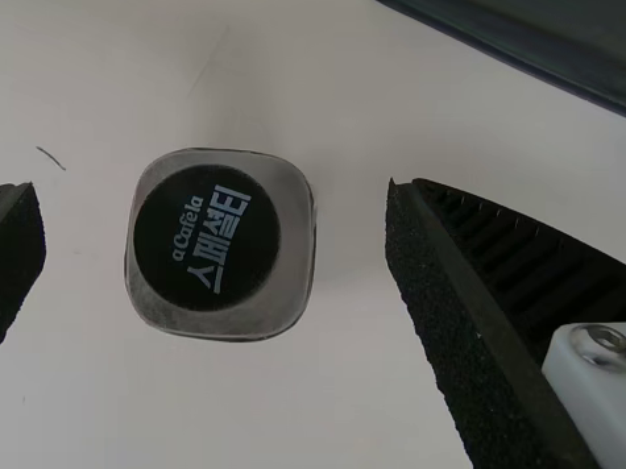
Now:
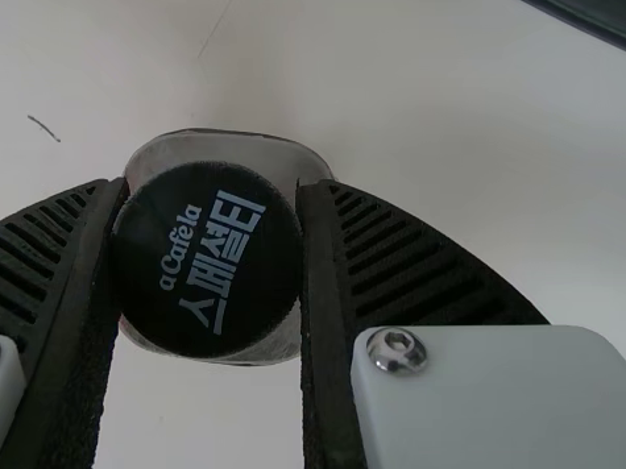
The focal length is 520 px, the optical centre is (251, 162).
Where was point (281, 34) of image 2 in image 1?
[262, 76]
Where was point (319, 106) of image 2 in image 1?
[296, 138]
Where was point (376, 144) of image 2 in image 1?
[346, 171]
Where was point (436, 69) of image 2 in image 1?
[398, 105]
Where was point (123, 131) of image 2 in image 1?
[122, 160]
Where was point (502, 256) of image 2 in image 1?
hidden
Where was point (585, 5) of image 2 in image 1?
[523, 50]
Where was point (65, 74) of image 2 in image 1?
[70, 111]
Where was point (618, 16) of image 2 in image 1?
[551, 59]
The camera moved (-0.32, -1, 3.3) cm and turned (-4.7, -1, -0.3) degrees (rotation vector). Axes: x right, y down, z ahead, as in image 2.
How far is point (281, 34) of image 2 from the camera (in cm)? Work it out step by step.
Same point in image 1: (262, 76)
Lens distortion: small
Corrected for the turn = (262, 76) rotated by (4.7, 1, 0.3) degrees = (272, 31)
Disparity in x = 272 - 281 = -9 px, too small to triangulate
Depth by eye: about 27.2 cm
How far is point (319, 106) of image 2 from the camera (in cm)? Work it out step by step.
Same point in image 1: (296, 138)
Lens distortion: small
Corrected for the turn = (296, 138) rotated by (4.7, 1, 0.3) degrees = (306, 95)
Disparity in x = 306 - 319 = -13 px
Pixels from centre = 306 - 251 = 55 px
Depth = (focal length * move right - pixels from centre * move ahead) / disparity = (520 * (-0.32) - 55 * 3.3) / (-13) = (-166.4 - 181.5) / (-13) = -347.9 / (-13) = 26.8 cm
